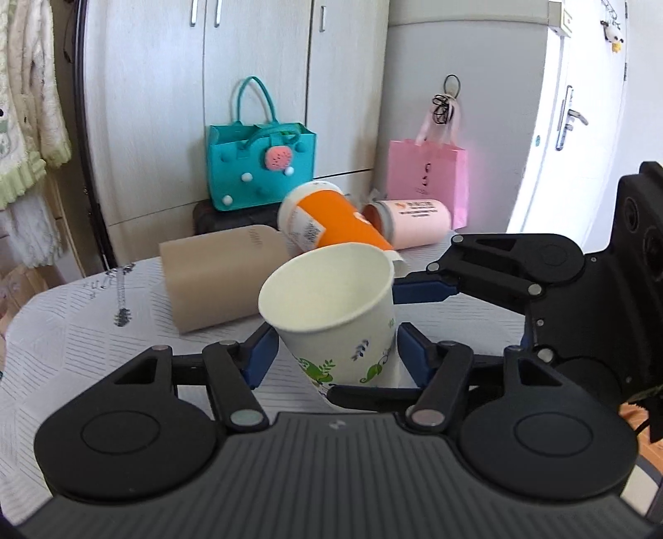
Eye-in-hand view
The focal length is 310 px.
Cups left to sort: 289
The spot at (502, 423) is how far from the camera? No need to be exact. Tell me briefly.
5 cm or so.
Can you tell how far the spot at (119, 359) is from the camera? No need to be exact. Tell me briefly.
It's roughly 19 cm from the lens.
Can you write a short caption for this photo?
A black gripper holds a paper cup above a cloth-covered surface in a room with pale cupboards.
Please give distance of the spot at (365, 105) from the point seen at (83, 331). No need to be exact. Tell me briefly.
Around 114 cm, point to point.
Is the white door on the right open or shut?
The white door looks shut.
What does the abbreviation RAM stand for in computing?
Random access memory
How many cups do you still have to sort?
289 cups
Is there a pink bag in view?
Yes, a pink bag is visible in the background.
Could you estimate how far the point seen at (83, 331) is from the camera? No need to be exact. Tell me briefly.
21 cm from the camera.
